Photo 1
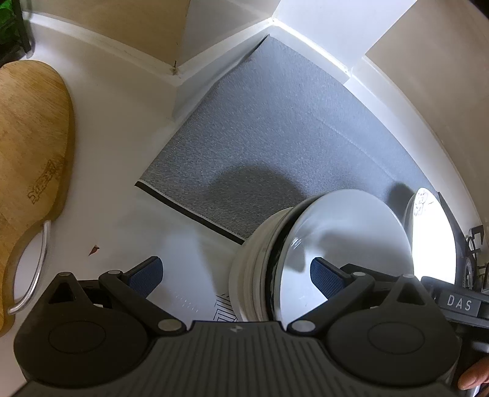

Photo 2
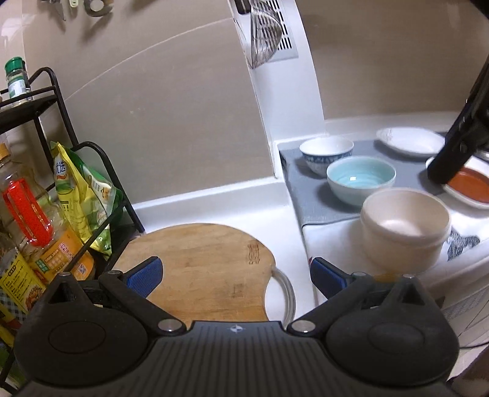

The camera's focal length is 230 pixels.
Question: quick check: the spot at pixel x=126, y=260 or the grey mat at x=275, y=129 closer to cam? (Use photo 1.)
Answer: The spot at pixel x=126, y=260

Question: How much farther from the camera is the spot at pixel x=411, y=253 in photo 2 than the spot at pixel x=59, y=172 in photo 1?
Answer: 0.027 m

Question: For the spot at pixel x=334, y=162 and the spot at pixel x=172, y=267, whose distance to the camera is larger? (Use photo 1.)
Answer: The spot at pixel x=334, y=162

